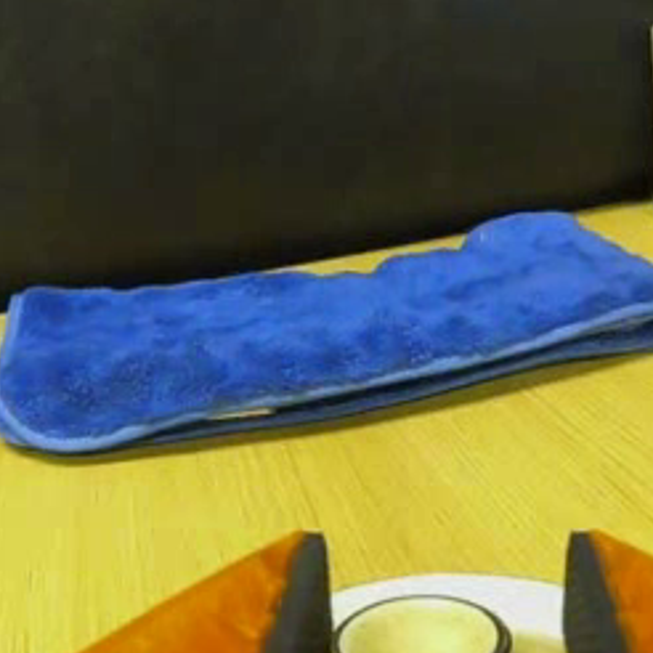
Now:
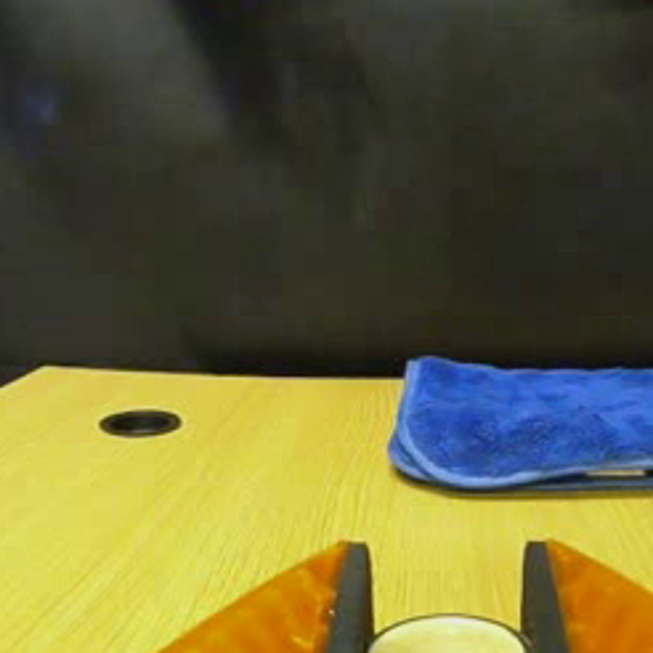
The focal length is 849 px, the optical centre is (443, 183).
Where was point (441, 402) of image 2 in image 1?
[41, 345]
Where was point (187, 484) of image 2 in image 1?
out of view
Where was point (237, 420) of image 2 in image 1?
out of view
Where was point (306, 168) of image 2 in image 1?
out of view
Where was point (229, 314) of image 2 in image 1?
out of view
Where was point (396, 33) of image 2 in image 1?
out of view
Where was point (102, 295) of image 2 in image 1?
out of view
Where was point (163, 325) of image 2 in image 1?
out of view
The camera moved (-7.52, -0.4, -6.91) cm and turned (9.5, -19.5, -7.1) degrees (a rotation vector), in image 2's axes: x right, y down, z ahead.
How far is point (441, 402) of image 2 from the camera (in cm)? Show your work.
Match in image 1: (41, 345)
Lens distortion: too large to triangulate
Depth ≈ 47.1 cm
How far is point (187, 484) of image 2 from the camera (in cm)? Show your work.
Match in image 1: out of view, so can't triangulate
Depth ≈ 40.1 cm
